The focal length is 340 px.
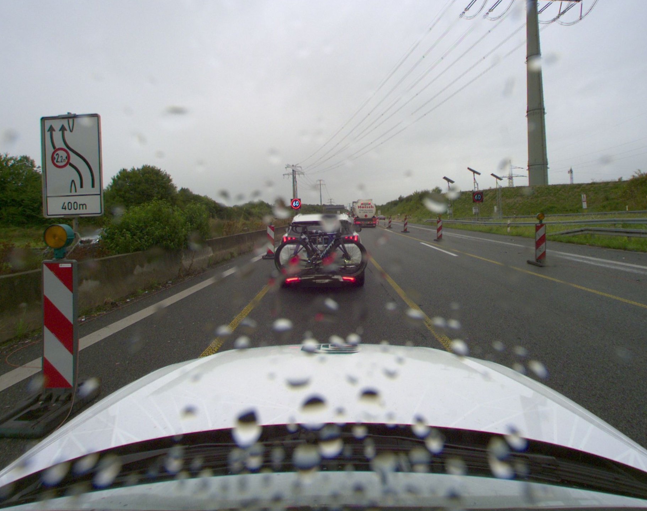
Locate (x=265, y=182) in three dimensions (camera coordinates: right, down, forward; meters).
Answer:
(-2.16, -2.68, 12.45)

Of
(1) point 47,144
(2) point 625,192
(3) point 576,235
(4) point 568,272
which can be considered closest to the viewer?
(1) point 47,144

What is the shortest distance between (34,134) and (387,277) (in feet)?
26.0

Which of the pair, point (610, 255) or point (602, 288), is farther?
point (610, 255)

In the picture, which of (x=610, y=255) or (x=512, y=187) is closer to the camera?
(x=610, y=255)

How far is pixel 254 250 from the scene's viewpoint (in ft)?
49.4

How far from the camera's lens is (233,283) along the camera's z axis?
8.08m

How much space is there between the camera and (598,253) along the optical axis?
1229 cm

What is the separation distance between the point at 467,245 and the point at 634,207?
46.8 meters

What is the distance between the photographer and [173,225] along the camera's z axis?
829 centimetres

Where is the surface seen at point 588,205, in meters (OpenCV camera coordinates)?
(36.83, -6.92, 47.50)

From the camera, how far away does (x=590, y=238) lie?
1595 cm

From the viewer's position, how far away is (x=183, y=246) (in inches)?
360

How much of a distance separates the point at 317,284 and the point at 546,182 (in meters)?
83.2

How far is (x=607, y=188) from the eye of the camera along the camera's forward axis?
51663mm

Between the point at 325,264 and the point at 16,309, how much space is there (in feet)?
14.6

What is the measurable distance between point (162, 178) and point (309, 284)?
6960 centimetres

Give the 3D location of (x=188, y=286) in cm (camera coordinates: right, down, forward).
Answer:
(-293, 64, 763)

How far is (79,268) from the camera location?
2.95 meters

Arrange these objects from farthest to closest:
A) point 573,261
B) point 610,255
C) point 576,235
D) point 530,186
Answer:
point 530,186 → point 576,235 → point 610,255 → point 573,261

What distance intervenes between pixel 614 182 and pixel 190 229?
65281 mm

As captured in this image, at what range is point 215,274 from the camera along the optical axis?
9.22m

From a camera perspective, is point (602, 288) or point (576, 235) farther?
point (576, 235)
